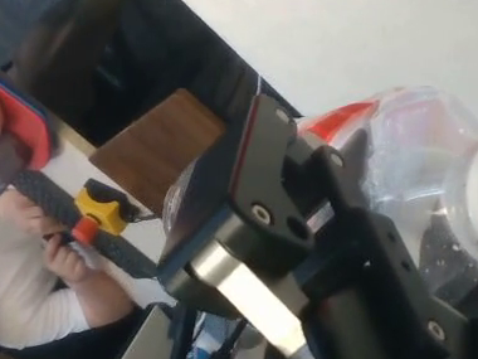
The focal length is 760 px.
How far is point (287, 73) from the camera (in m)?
0.739
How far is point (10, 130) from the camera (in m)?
1.337
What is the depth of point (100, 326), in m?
2.013
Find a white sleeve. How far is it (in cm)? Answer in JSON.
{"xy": [58, 318], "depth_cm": 202.6}
